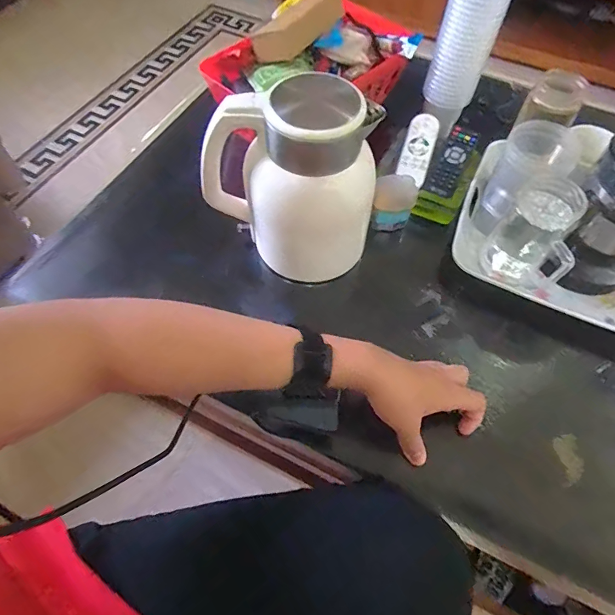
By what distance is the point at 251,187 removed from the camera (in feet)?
1.63

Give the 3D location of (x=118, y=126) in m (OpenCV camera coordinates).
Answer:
(-0.605, -0.577, 1.327)

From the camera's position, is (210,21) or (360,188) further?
(210,21)

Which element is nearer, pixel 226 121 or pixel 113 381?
pixel 113 381

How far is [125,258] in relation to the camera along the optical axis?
2.061ft

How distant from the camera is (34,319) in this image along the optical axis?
0.31 metres

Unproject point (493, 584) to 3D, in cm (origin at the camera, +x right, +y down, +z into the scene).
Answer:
(29.0, 43.2, 64.8)

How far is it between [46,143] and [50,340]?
126.1cm

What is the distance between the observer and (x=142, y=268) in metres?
0.63

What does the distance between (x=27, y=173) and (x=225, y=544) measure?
1.27 meters

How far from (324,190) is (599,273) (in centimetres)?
38.3

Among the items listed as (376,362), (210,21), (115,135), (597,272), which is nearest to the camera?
(376,362)

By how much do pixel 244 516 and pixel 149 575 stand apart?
100 mm

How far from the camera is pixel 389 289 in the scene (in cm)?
65.8

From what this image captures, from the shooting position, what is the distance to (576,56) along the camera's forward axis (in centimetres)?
143.7

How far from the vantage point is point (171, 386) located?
0.37 m

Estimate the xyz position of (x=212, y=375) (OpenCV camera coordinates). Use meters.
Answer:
(-0.087, 0.063, 0.380)

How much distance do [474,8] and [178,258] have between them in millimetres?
541

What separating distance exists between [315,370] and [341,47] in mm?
530

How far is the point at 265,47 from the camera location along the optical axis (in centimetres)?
63.6

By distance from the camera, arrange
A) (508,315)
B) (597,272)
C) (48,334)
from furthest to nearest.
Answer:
(508,315)
(597,272)
(48,334)

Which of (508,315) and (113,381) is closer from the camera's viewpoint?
(113,381)

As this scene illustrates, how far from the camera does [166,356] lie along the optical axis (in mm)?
354
